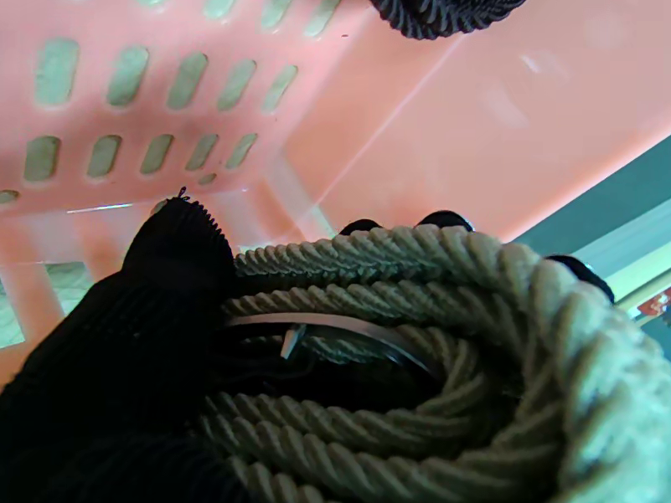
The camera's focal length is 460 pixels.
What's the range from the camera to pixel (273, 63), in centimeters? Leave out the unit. 14
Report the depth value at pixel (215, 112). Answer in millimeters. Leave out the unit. 140
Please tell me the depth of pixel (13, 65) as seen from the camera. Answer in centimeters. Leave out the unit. 10
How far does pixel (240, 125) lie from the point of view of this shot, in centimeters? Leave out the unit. 15
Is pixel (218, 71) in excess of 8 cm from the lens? Yep
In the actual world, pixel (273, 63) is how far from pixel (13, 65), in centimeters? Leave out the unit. 6
